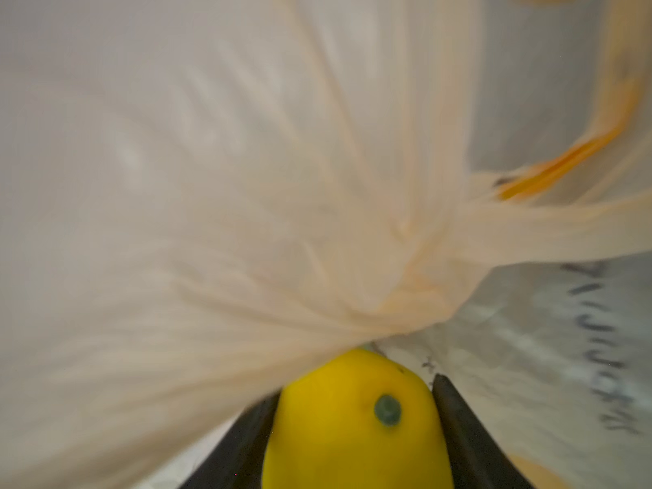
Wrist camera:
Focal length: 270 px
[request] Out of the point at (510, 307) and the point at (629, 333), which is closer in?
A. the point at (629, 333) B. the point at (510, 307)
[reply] A
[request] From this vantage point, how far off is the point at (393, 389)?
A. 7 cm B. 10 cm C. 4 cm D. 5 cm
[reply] A
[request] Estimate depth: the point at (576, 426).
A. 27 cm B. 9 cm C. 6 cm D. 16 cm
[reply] B
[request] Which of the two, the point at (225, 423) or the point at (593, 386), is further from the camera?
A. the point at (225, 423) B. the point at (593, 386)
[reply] A
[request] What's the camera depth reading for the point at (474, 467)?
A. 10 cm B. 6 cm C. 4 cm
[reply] B
